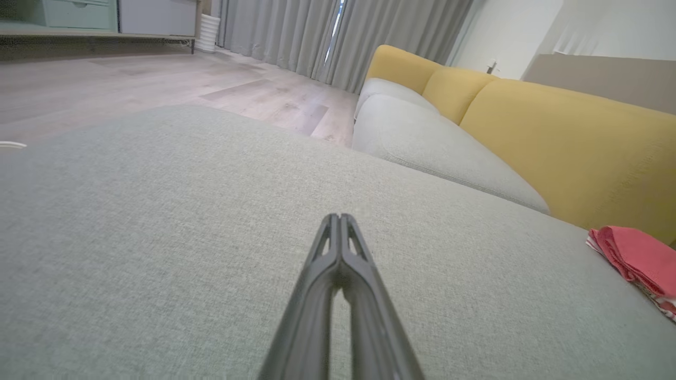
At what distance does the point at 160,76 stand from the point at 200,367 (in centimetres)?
208.6

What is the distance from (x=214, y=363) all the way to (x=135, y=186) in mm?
173

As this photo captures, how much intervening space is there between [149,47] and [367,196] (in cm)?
291.3

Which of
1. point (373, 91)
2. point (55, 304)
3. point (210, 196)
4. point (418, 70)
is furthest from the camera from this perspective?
point (418, 70)

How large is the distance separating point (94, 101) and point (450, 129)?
5.267 feet

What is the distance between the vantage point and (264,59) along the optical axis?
3452mm

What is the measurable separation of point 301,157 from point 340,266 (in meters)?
0.303

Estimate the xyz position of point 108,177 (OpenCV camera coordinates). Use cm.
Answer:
(-20.8, -2.1, 22.5)

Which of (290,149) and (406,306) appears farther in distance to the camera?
(290,149)

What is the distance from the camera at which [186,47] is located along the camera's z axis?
266.5cm

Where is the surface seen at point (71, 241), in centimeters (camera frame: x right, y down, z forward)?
(-18.2, 2.8, 16.7)

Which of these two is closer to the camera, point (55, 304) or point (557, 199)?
point (55, 304)

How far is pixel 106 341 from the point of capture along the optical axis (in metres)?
0.134

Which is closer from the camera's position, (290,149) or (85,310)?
(85,310)

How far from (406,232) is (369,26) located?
11.945 feet

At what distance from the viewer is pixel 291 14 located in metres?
3.181

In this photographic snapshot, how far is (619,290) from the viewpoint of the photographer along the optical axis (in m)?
0.323

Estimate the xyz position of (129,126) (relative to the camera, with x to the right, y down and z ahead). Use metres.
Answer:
(-0.266, -0.095, 0.319)

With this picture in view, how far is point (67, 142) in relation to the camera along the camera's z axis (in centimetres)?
25.8

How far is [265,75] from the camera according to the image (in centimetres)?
270.1

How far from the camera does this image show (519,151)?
39.13 inches

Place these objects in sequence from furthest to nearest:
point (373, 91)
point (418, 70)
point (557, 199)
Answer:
point (418, 70)
point (373, 91)
point (557, 199)

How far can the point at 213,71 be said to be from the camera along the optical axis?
7.184 feet
